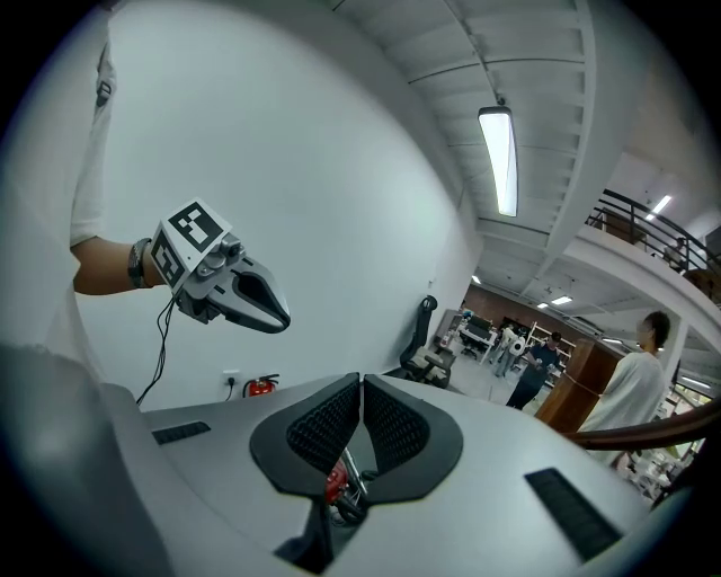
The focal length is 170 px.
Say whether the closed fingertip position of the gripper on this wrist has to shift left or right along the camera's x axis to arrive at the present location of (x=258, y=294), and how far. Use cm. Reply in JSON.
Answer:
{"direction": "left", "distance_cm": 14.1}

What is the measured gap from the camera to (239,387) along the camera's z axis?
30.94 inches

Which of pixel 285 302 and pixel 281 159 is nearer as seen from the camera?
pixel 285 302

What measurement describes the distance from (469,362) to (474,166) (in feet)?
15.846

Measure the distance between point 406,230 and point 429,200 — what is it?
400 millimetres

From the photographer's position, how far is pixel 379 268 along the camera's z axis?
47.40 inches

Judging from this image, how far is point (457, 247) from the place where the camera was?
80.27 inches

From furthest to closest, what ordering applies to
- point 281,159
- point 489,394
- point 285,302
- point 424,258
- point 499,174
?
point 489,394
point 424,258
point 499,174
point 281,159
point 285,302

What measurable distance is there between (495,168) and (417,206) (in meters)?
0.661

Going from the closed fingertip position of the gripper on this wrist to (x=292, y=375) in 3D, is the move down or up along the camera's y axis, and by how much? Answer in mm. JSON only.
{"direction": "down", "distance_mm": 526}

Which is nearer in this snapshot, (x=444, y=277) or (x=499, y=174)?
(x=499, y=174)

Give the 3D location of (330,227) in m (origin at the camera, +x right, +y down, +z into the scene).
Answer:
(-0.165, -0.330, 0.851)

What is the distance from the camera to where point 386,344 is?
5.587ft

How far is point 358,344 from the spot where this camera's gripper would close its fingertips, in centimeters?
133.7

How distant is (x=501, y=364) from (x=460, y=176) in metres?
5.189

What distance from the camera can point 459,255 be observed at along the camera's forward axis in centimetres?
216.3

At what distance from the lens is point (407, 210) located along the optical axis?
3.837 feet

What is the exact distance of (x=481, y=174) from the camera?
136.6 centimetres

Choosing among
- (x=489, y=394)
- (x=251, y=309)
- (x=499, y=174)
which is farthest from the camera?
(x=489, y=394)

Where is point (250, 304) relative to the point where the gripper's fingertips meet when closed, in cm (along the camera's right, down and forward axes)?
(-13.0, -3.5, 8.1)

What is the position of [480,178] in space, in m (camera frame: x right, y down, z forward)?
(1.288, -1.216, 1.439)

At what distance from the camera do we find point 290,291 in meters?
0.836

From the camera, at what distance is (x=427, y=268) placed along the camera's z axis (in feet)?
5.487

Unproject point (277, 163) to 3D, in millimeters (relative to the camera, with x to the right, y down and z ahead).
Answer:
(-354, -529, 575)

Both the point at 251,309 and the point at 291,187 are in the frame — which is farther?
the point at 291,187

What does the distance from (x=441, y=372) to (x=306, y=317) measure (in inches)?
57.76

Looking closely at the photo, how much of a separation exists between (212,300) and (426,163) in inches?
61.01
